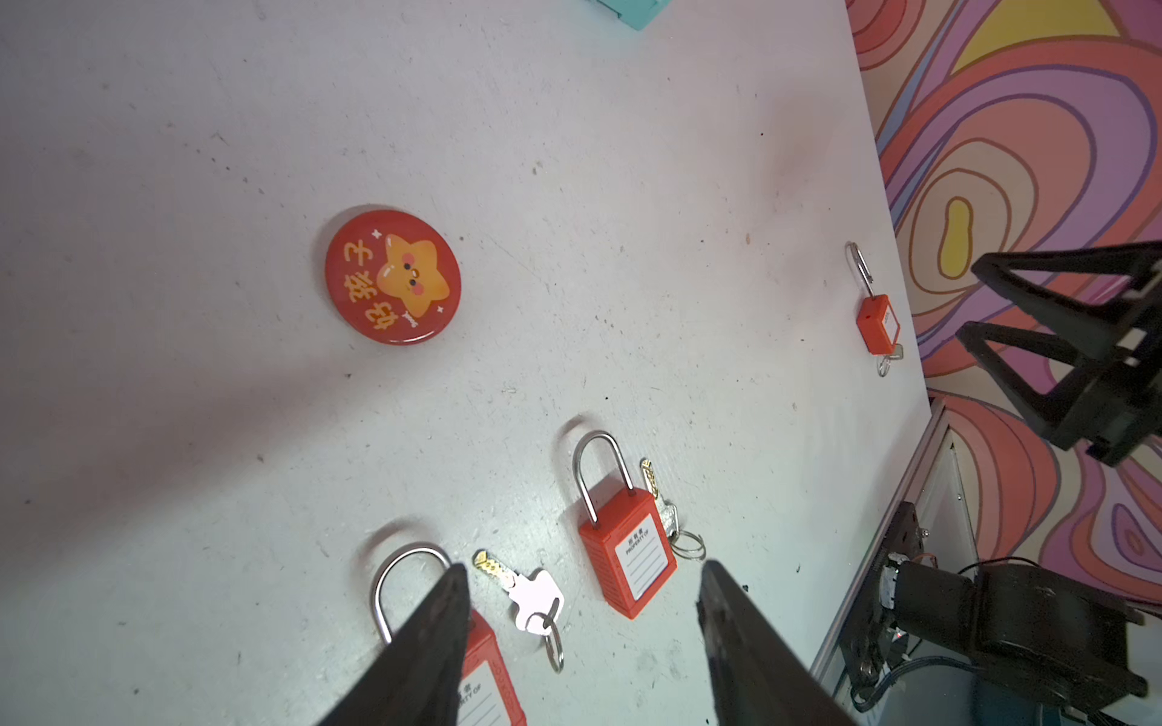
**Identify whichever of the red star badge @ (393, 276) and the padlock @ (629, 553) lies farther from the camera. Answer in a sentence.**
The farther one is the padlock.

**How wide is the red star badge @ (393, 276), for grasping purposes (centimeters)? Tell me briefly.**
Probably around 4.8 cm.

